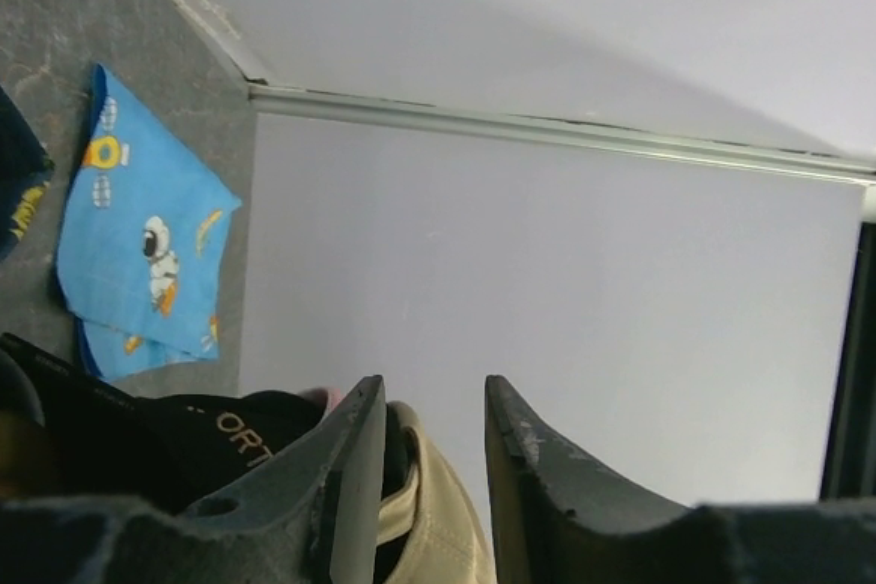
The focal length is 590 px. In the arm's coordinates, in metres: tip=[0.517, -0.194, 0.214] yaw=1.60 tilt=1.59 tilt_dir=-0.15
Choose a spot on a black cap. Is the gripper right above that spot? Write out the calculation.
Black cap: at (181, 431)
Where the gripper would land: left of the picture
Error right in the picture: about -0.082 m, after correcting for the viewing angle (in raw pixels, the point is right of the landing spot)
Error up in the picture: about -0.015 m
Picture right, in the arm's axes = (cos(yaw), sin(yaw)) = (cos(1.60), sin(1.60)) = (-0.029, 1.000)
Picture up, in the arm's axes = (-sin(yaw), cos(yaw)) = (-1.000, -0.029)
Move = error right * picture right + error up * picture up = -0.082 * (-0.029, 1.000) + (-0.015) * (-1.000, -0.029) = (0.017, -0.082) m
Target = tip + move = (0.517, -0.194) + (0.017, -0.082) = (0.534, -0.276) m
Length of the move = sqrt(0.017^2 + (-0.082)^2) = 0.084 m
Lined up (within 0.02 m)? 0.084 >= 0.02, so no
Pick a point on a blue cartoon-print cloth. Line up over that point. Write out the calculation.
Blue cartoon-print cloth: at (143, 250)
Where the gripper would land: left of the picture
Error right in the picture: about -0.235 m, after correcting for the viewing angle (in raw pixels, the point is right of the landing spot)
Error up in the picture: about -0.202 m
Picture right, in the arm's axes = (cos(yaw), sin(yaw)) = (cos(1.60), sin(1.60)) = (-0.029, 1.000)
Picture up, in the arm's axes = (-sin(yaw), cos(yaw)) = (-1.000, -0.029)
Move = error right * picture right + error up * picture up = -0.235 * (-0.029, 1.000) + (-0.202) * (-1.000, -0.029) = (0.209, -0.229) m
Target = tip + move = (0.517, -0.194) + (0.209, -0.229) = (0.726, -0.423) m
Length of the move = sqrt(0.209^2 + (-0.229)^2) = 0.310 m
Already lined up (within 0.02 m)? 0.310 >= 0.02, so no
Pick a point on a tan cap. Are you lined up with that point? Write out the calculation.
Tan cap: at (437, 557)
Where the gripper would land: left of the picture
Error right in the picture: about -0.106 m, after correcting for the viewing angle (in raw pixels, the point is right of the landing spot)
Error up in the picture: about 0.026 m
Picture right, in the arm's axes = (cos(yaw), sin(yaw)) = (cos(1.60), sin(1.60)) = (-0.029, 1.000)
Picture up, in the arm's axes = (-sin(yaw), cos(yaw)) = (-1.000, -0.029)
Move = error right * picture right + error up * picture up = -0.106 * (-0.029, 1.000) + 0.026 * (-1.000, -0.029) = (-0.023, -0.107) m
Target = tip + move = (0.517, -0.194) + (-0.023, -0.107) = (0.494, -0.301) m
Length of the move = sqrt((-0.023)^2 + (-0.107)^2) = 0.109 m
Lined up (within 0.02 m)? 0.109 >= 0.02, so no
